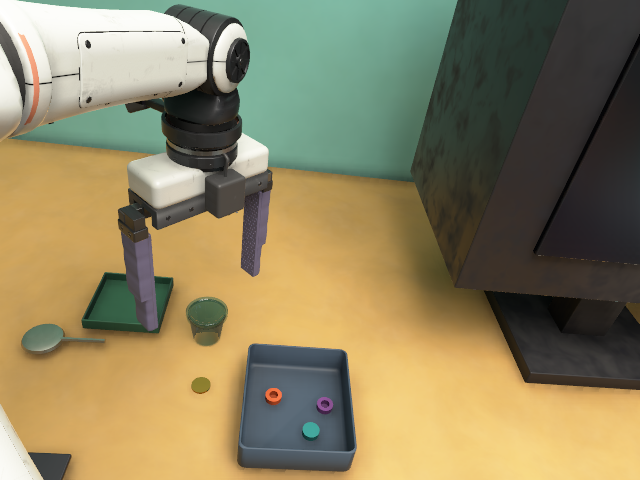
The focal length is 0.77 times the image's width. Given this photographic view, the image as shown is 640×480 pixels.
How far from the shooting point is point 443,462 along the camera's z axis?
2.115 ft

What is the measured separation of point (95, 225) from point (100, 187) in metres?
0.140

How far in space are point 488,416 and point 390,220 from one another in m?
0.497

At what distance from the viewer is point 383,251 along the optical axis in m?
1.004

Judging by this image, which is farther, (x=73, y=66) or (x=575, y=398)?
(x=575, y=398)

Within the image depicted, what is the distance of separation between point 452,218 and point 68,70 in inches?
20.82

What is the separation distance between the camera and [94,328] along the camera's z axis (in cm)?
73.2

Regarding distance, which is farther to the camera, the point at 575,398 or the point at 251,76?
the point at 251,76

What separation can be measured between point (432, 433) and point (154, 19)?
0.600 metres

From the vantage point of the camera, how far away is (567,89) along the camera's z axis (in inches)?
19.54

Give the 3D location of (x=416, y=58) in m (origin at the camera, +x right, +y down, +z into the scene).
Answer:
(0.211, -0.396, 1.084)

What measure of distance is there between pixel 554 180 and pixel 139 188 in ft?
1.443

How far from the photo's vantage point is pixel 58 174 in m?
1.064

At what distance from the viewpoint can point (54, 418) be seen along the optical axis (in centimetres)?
61.9

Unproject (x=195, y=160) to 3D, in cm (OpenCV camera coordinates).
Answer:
(-10.7, -6.9, 42.8)

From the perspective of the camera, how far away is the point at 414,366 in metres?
0.769

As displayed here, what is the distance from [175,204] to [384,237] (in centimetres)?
66.4

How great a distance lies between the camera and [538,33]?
0.495 metres

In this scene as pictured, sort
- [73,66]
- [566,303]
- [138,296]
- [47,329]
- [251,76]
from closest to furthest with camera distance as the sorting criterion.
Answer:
[73,66] → [138,296] → [47,329] → [566,303] → [251,76]

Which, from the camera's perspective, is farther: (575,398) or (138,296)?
(575,398)

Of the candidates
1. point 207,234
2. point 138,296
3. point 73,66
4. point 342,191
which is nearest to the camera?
point 73,66

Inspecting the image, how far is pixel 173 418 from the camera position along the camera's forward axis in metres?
0.641

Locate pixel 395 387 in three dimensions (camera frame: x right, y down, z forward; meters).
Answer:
(0.111, 0.217, 0.732)
